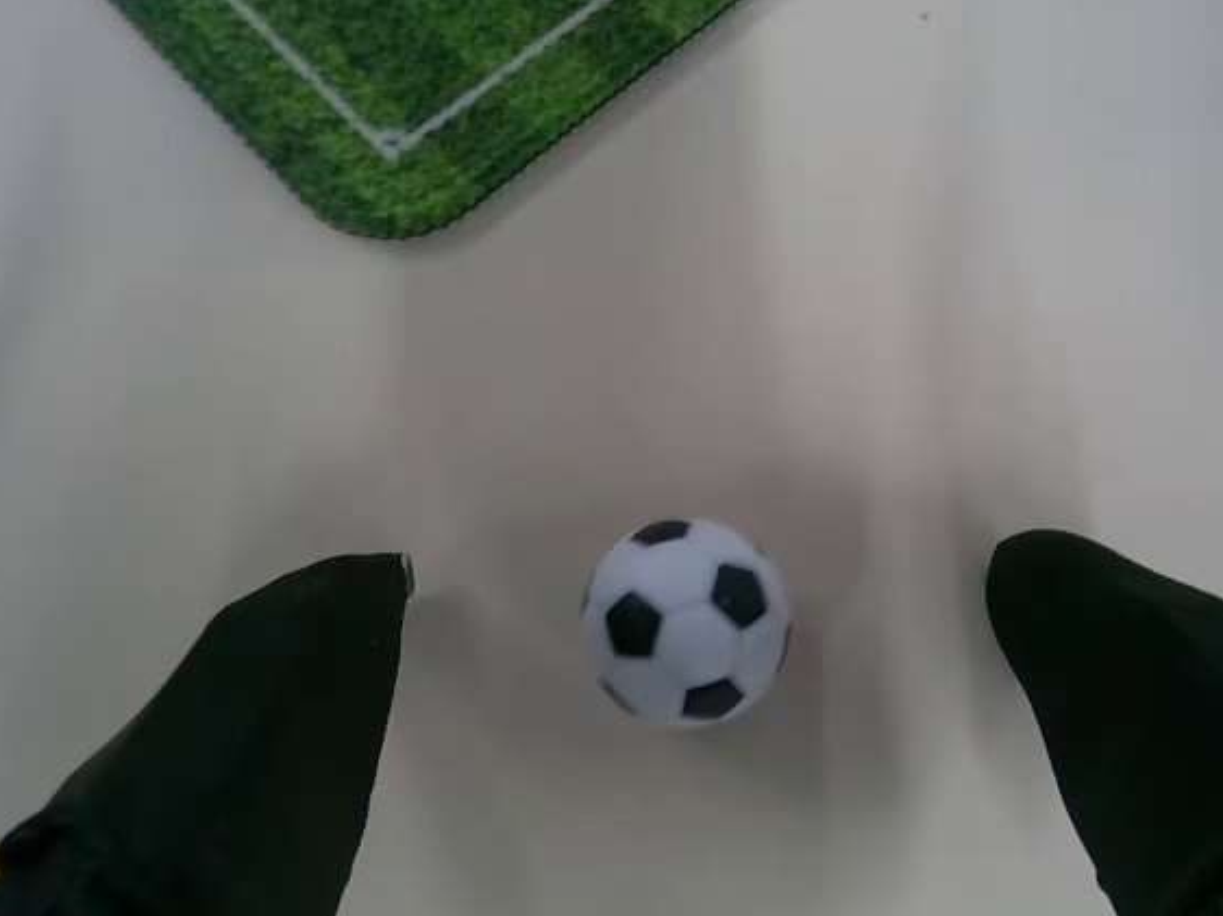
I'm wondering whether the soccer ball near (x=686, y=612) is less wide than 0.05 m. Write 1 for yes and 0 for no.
1

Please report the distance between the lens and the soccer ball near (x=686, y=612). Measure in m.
0.089

